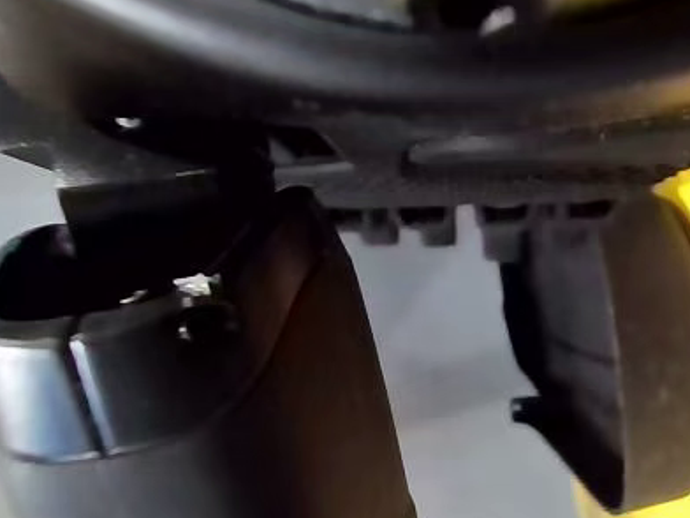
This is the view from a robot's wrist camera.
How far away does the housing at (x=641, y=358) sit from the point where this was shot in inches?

6.6 inches.

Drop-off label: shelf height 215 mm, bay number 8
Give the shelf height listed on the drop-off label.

215 mm

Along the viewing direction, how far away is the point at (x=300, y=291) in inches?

2.6 inches.

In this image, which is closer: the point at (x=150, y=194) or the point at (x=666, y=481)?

The point at (x=150, y=194).

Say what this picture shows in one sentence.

A blurry close-up of black mechanical parts, with a curved rim across the top, a dark rounded part at lower left, and yellow areas at the right edge.

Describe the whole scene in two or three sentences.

Dark mechanical parts fill most of the view, including a curved black rim along the top and a glossy, rounded black part with a seam at the lower left. A row of small dark tabs hangs below the rim, and a dark angled piece sits at the right. A plain grey surface shows between the parts, and there is bright yellow at the right edge.

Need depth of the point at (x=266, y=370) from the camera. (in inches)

2.3 inches.

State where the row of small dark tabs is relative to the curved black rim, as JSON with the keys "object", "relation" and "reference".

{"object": "row of small dark tabs", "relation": "under", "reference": "curved black rim"}

